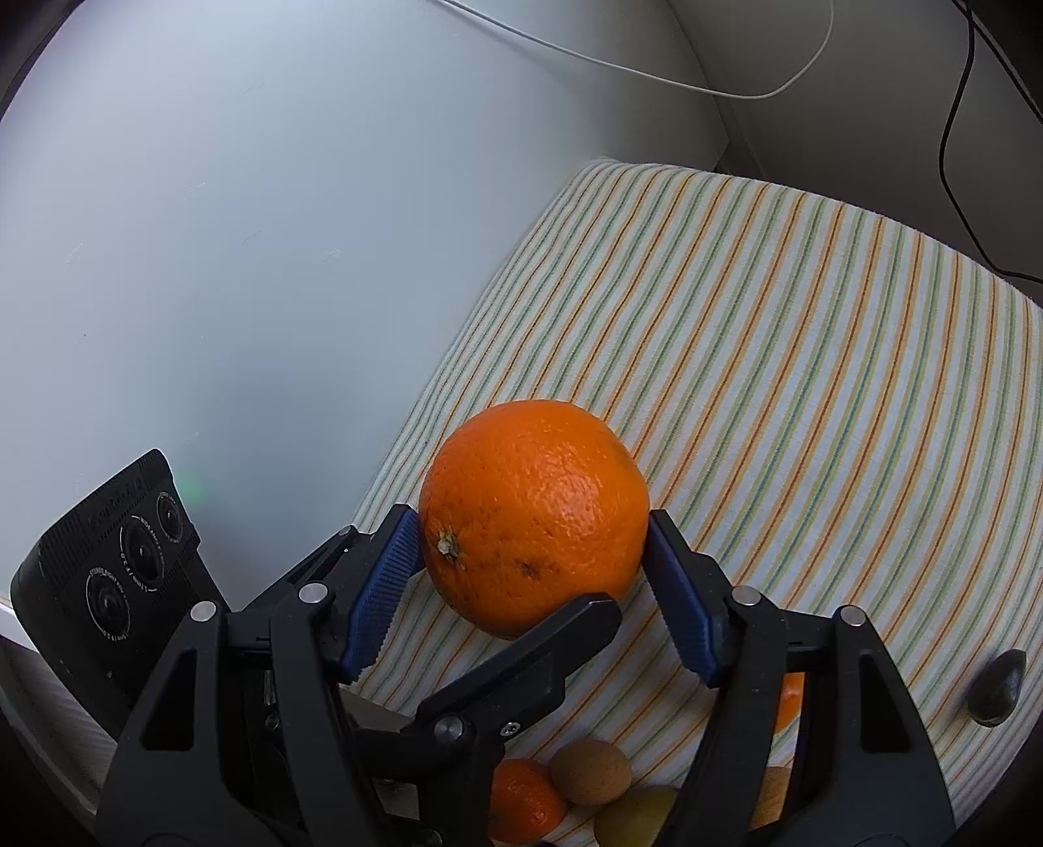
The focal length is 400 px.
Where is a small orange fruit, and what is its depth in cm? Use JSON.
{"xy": [534, 501], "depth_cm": 8.5}
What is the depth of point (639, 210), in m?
0.160
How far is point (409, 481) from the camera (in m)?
0.184
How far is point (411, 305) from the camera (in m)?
0.188
